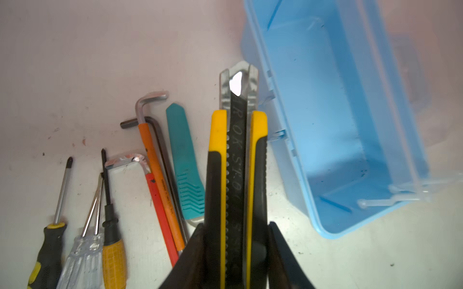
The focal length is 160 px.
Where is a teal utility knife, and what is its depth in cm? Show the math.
Position in the image: (190, 187)
Opposite edges: (174, 166), (196, 163)
Span in the image = sqrt((196 - 174)^2 + (166 - 163)^2) = 22 px
True span: about 2.8 cm
Depth = focal length * true span / span in the image = 160 * 2.8 / 22 = 20.4 cm
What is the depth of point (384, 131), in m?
0.17
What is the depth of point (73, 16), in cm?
21.3
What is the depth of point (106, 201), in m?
0.20
